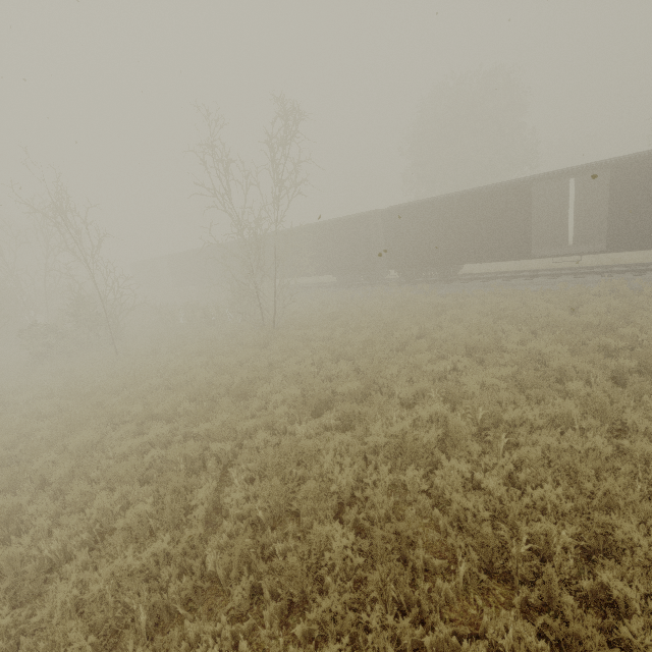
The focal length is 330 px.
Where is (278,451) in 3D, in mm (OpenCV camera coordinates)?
(-930, 2471, 6402)

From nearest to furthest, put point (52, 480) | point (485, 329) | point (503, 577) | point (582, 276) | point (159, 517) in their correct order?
point (503, 577) < point (159, 517) < point (52, 480) < point (485, 329) < point (582, 276)

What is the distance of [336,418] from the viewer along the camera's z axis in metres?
7.75

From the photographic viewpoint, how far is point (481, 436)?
21.1ft

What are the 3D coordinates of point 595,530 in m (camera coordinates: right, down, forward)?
(3.25, 2.47, 3.94)

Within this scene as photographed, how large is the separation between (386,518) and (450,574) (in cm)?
105

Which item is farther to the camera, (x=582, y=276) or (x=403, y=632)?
(x=582, y=276)

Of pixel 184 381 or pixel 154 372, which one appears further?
pixel 154 372

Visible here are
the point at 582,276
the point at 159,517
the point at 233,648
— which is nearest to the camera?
the point at 233,648

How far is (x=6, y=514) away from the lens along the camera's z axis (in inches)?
244

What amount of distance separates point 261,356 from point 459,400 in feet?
25.7

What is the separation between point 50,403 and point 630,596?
14.9 meters

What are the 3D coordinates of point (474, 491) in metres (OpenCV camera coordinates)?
(2.29, 2.55, 5.03)

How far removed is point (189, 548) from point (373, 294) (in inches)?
698

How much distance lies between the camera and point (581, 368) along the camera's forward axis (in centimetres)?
773

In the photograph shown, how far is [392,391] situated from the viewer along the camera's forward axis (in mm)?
8703

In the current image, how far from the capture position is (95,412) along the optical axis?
34.5 feet

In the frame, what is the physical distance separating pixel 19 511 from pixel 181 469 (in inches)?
113

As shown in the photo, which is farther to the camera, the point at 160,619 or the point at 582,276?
the point at 582,276

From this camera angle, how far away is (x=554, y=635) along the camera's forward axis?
314 cm

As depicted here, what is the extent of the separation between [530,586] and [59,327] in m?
22.3

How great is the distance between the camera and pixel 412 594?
3.77 metres

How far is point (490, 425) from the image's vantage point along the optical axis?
6469 mm
